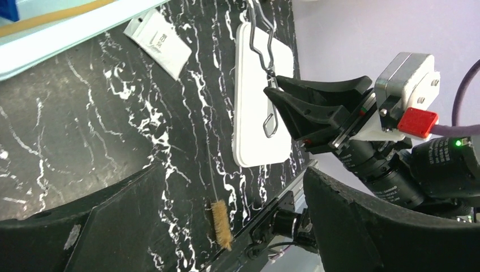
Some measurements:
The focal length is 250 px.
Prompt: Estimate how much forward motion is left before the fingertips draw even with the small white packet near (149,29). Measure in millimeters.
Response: 241 mm

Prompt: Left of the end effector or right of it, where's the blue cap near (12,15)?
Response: left

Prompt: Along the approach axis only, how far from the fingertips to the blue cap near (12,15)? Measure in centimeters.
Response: 12.8 cm

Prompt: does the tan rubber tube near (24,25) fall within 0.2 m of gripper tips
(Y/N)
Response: N

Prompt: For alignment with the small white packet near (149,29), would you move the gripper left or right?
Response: left

